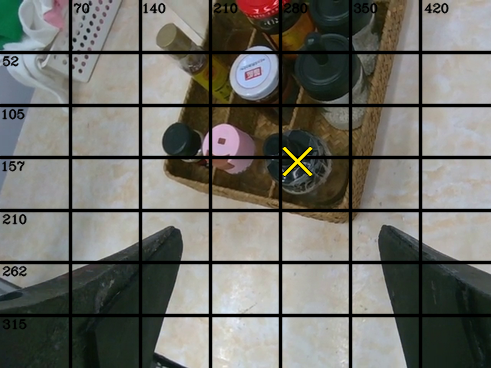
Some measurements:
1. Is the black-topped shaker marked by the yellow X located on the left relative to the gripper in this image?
No
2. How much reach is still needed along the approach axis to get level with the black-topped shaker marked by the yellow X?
13.2 cm
